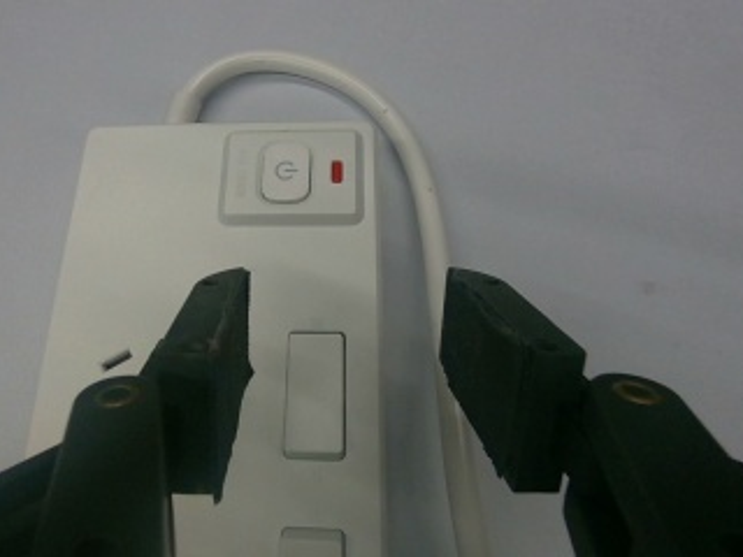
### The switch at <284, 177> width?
1.3 centimetres

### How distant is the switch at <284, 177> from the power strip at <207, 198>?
2.2 centimetres

